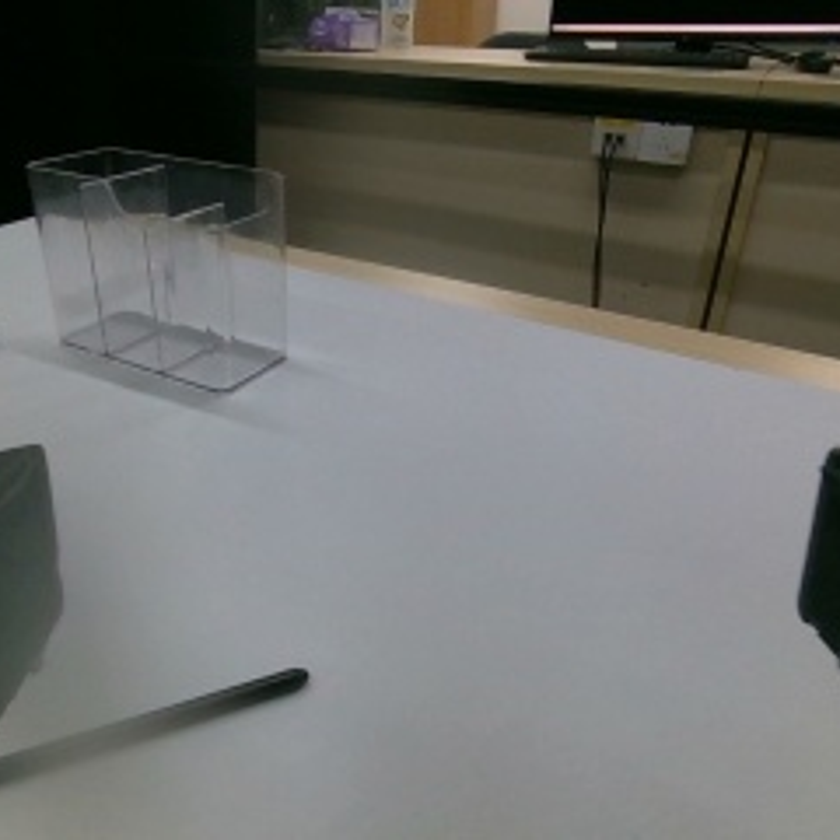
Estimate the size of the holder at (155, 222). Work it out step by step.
True size ≈ 12.1 cm
Edges: (157, 155), (157, 372)
Apparent size = 372 − 155 = 217 px
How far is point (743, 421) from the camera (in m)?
0.364
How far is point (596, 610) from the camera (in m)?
0.251
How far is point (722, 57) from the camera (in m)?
1.443
